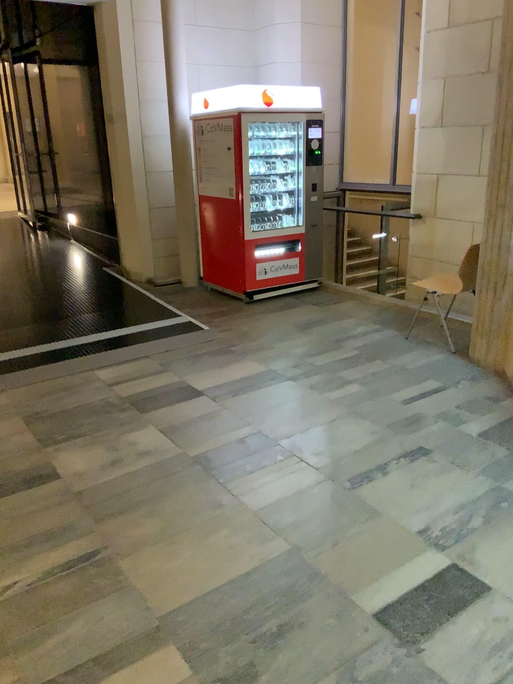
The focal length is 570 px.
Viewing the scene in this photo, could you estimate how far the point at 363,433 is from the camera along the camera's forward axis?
3.19 m

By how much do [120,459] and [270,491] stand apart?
0.84m

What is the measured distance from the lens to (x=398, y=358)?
4230mm

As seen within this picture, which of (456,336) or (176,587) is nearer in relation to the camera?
(176,587)

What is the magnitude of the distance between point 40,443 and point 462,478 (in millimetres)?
2236

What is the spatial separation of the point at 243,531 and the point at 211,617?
475 millimetres

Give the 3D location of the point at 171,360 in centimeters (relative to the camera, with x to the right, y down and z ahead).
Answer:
(-64, 20, 433)

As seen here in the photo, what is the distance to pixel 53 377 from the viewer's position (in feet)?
13.4

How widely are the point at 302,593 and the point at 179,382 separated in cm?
210

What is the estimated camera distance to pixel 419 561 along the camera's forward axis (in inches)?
86.7

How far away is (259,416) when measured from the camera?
11.2 ft

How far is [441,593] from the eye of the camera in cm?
204

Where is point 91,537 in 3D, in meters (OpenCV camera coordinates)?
(-0.69, 0.85, 2.39)

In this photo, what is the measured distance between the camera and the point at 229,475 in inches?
111

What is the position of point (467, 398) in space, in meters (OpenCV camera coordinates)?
(1.33, 0.40, 3.56)

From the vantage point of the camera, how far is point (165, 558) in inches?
89.0

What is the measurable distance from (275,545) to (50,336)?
3.16 metres

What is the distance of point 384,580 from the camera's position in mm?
2111

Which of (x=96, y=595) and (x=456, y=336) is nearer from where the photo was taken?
(x=96, y=595)

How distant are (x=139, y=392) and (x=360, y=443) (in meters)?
1.54
